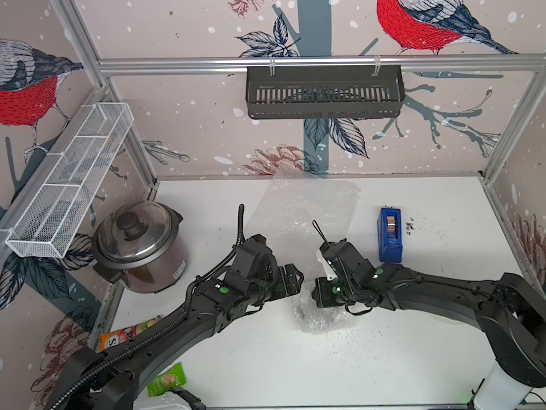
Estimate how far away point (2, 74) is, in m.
0.687
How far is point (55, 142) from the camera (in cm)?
81.0
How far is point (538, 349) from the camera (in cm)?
46.8
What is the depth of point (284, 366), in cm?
84.2
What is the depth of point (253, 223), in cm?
111.6
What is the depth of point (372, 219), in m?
1.117
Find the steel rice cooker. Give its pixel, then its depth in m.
(139, 245), 0.866 m
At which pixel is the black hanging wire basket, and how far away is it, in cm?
(289, 94), 108.3 cm
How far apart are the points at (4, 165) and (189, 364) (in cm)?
58.1
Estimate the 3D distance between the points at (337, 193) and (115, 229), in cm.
66.6
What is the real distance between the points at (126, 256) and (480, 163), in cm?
114.5
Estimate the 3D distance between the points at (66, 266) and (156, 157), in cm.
48.5
